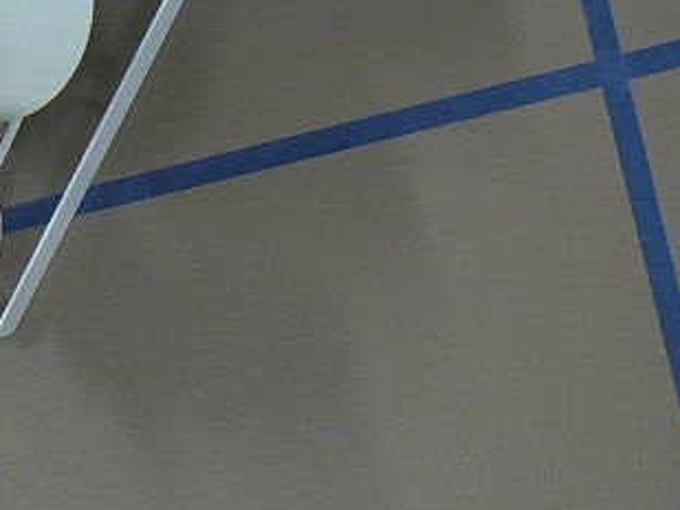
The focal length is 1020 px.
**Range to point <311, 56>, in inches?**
15.9

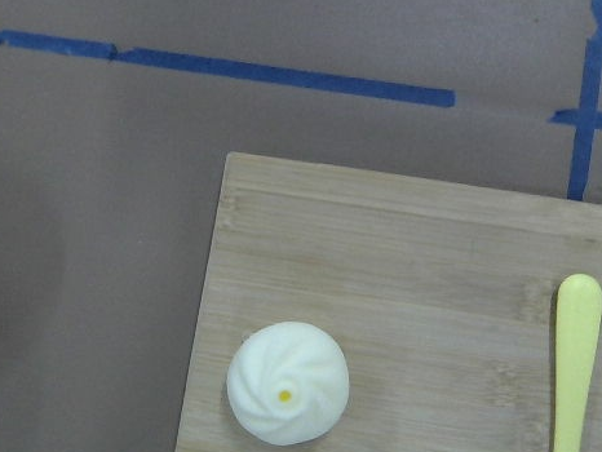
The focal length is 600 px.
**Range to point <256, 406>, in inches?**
11.0

